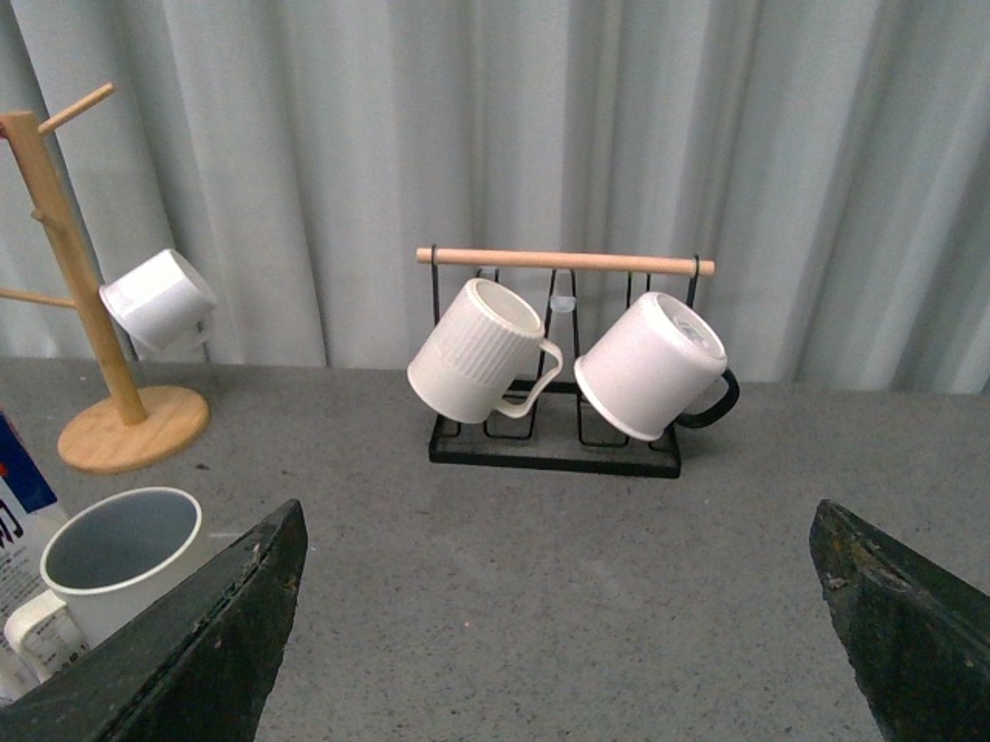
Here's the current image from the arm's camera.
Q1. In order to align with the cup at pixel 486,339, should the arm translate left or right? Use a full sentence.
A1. To center on the cup at pixel 486,339, the arm must translate left.

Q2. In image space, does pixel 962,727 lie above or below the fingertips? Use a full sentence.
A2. In the photo, pixel 962,727 is below the fingertips.

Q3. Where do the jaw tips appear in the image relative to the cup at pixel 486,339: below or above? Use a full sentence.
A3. In the image, the jaw tips are below the cup at pixel 486,339.

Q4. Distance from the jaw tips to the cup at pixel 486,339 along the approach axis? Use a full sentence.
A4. Looking down the gripper's axis, the fingertips are behind the cup at pixel 486,339 by 34.8 cm.

